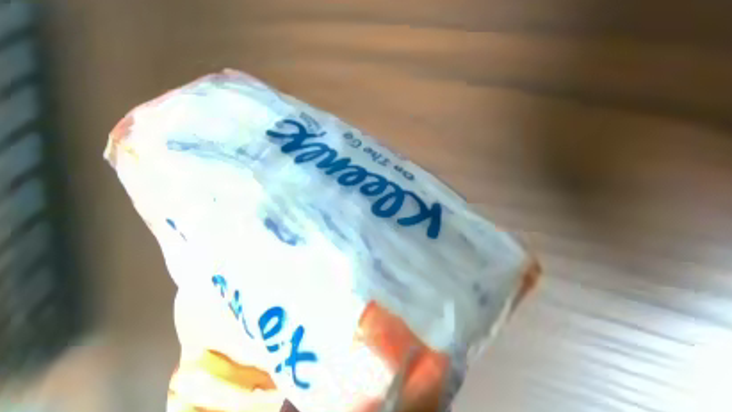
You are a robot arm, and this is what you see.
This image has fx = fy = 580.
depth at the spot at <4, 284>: 45 centimetres
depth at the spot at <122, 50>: 37 centimetres
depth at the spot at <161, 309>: 38 centimetres
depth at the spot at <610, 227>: 13 centimetres
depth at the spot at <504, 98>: 15 centimetres
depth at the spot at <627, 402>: 13 centimetres
